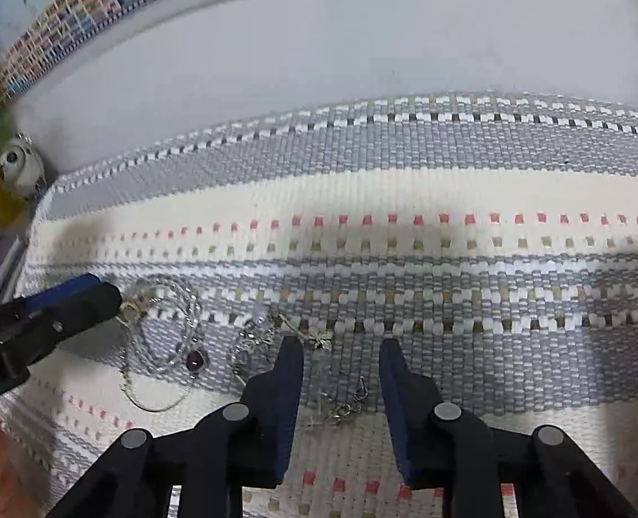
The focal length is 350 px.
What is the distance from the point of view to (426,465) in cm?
6.4

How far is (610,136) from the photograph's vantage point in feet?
0.475

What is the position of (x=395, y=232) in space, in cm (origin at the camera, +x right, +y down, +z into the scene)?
(3.7, -1.2, 16.2)

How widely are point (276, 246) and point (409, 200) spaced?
72mm

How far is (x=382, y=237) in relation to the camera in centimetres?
16.3

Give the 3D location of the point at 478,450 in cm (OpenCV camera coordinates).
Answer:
(3.4, 4.2, 6.1)

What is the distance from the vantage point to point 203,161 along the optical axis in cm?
22.6

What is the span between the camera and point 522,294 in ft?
0.423

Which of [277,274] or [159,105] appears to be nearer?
[277,274]

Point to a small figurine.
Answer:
(15, 161)

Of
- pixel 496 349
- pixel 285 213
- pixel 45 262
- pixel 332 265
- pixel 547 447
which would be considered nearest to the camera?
pixel 547 447

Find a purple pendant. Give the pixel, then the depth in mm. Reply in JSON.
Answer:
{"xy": [194, 360], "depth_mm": 159}

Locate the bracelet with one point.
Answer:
[158,293]

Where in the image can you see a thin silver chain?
[342,408]

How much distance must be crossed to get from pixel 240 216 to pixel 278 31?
0.413 ft

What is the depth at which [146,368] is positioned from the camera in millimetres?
164

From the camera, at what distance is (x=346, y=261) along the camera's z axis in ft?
0.534

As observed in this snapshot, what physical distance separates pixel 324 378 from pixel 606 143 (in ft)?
0.684

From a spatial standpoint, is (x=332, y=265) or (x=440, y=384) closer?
(x=440, y=384)

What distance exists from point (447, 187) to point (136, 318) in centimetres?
19.0

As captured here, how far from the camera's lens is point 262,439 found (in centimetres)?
7.4
